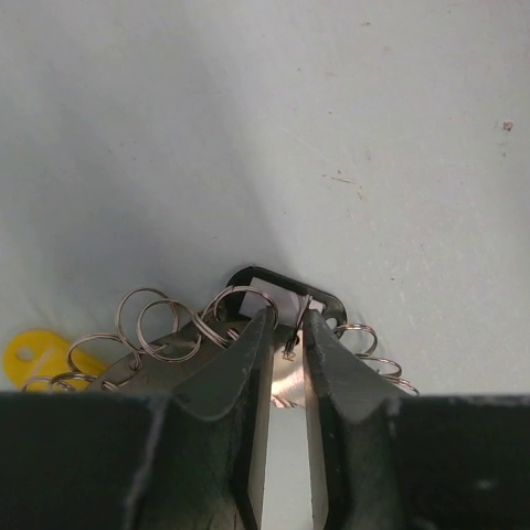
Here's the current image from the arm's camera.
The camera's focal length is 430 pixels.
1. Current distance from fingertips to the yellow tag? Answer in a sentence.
It measures 8.6 cm.
